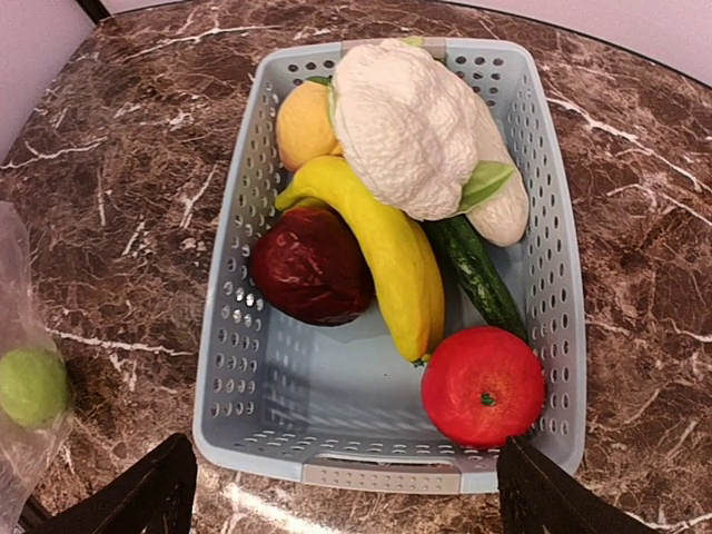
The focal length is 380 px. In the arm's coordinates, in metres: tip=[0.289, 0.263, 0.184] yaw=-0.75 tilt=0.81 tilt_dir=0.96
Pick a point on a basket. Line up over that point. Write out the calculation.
Basket: pixel (300, 403)
Going straight down, the gripper lands at: (384, 424)
Error right in the image ≈ -0.059 m
Error up in the image ≈ 0.015 m
Image right, in the arm's axes = (cos(yaw), sin(yaw)) = (cos(-0.75), sin(-0.75)) = (0.732, -0.682)
Image up, in the arm's axes = (-sin(yaw), cos(yaw)) = (0.682, 0.732)
Move = error right × image right + error up × image up = -0.059 × (0.732, -0.682) + 0.015 × (0.682, 0.732) = (-0.033, 0.051) m
Target = tip + move = (0.289, 0.263) + (-0.033, 0.051) = (0.256, 0.314) m
Distance to move = √((-0.033)² + 0.051²) = 0.061 m
Lined up before the move (within 0.02 m)? 0.061 ≥ 0.02, so no
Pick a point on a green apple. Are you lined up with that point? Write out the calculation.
Green apple: pixel (33, 375)
Going straight down, the gripper lands at: (384, 424)
Error right in the image ≈ -0.283 m
Error up in the image ≈ 0.015 m
Image right, in the arm's axes = (cos(yaw), sin(yaw)) = (cos(-0.75), sin(-0.75)) = (0.732, -0.682)
Image up, in the arm's axes = (-sin(yaw), cos(yaw)) = (0.682, 0.732)
Move = error right × image right + error up × image up = -0.283 × (0.732, -0.682) + 0.015 × (0.682, 0.732) = (-0.197, 0.204) m
Target = tip + move = (0.289, 0.263) + (-0.197, 0.204) = (0.092, 0.467) m
Distance to move = √((-0.197)² + 0.204²) = 0.284 m
Lined up (within 0.02 m)? 0.284 ≥ 0.02, so no
